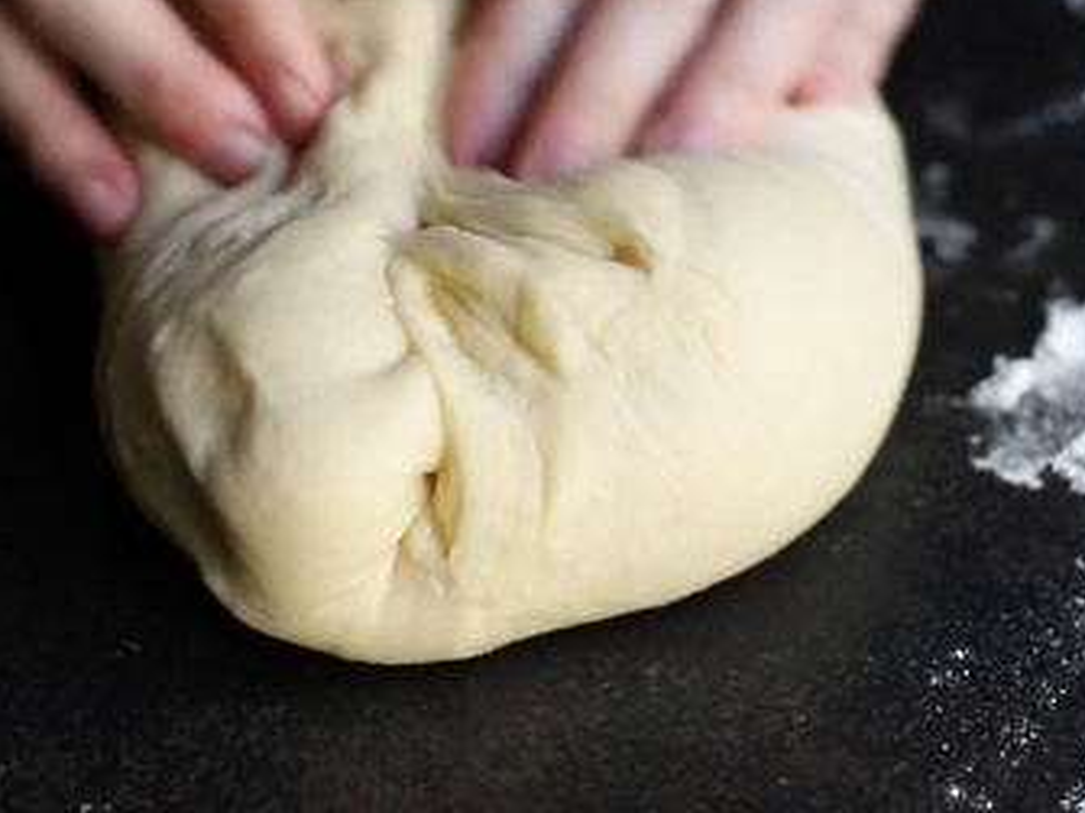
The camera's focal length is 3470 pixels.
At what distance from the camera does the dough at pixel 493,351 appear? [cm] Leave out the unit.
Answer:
70.1
